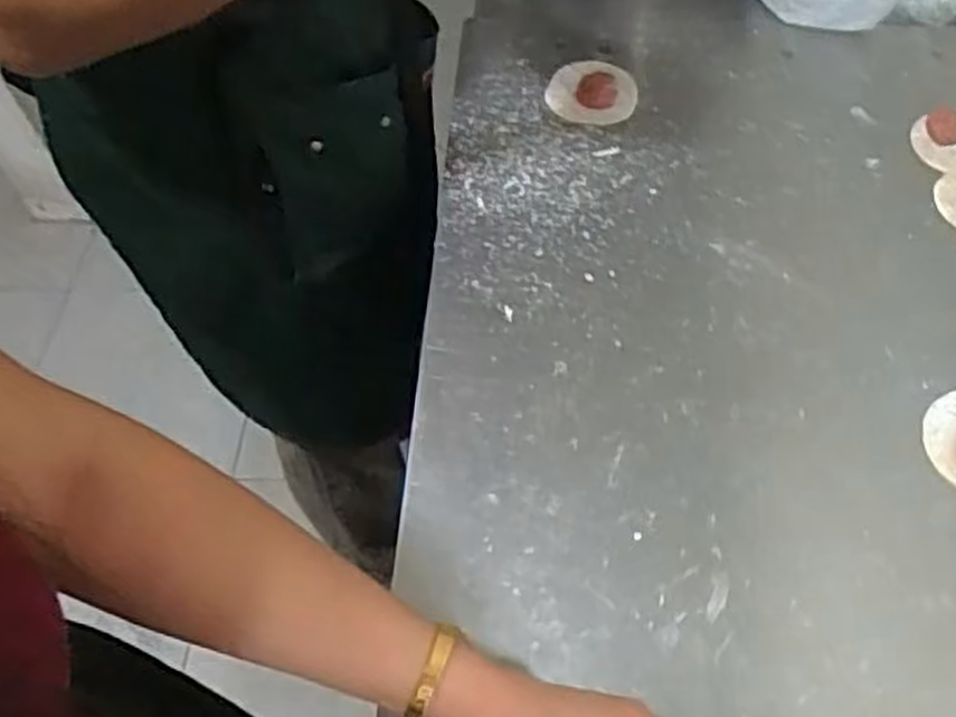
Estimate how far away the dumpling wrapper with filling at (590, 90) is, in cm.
79.8
